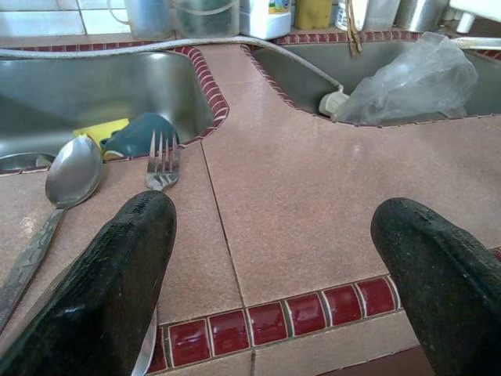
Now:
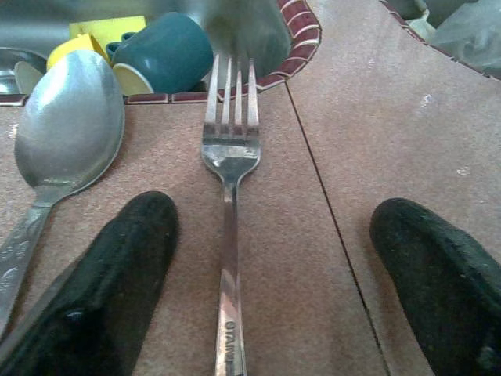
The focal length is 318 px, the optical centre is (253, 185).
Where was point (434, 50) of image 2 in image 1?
[302, 112]
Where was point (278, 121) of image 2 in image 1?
[192, 161]
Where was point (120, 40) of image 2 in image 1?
[109, 136]
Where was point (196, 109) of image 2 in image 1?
[145, 161]
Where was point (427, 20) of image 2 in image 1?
[343, 92]
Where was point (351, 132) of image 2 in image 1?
[235, 161]
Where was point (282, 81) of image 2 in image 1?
[199, 141]
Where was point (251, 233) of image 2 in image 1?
hidden
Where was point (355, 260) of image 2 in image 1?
[224, 219]
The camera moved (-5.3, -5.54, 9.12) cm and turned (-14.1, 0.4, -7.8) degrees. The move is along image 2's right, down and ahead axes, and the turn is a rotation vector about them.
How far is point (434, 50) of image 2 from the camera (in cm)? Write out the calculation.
Match in image 1: (302, 112)
Lens distortion: small
Without the rotation = (302, 112) rotated by (14.1, -0.4, 7.8) degrees = (320, 31)
Parallax in x = 320 − 434 = -114 px
Pixels from centre = 320 − 253 = 67 px
Depth = (focal length × move right − pixels from centre × move ahead) ÷ parallax = (318 × (-5.3) − 67 × 9.12) ÷ (-114) = (-1685.4 − 611.04) ÷ (-114) = -2296.44 ÷ (-114) = 20.1 cm
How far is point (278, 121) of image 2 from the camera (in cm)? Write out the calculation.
Match in image 1: (192, 161)
Lens distortion: small
Without the rotation = (192, 161) rotated by (14.1, -0.4, 7.8) degrees = (196, 70)
Parallax in x = 196 − 278 = -82 px
Pixels from centre = 196 − 253 = -57 px
Depth = (focal length × move right − pixels from centre × move ahead) ÷ parallax = (318 × (-5.3) − (-57) × 9.12) ÷ (-82) = (-1685.4 − (-519.84)) ÷ (-82) = -1165.56 ÷ (-82) = 14.2 cm
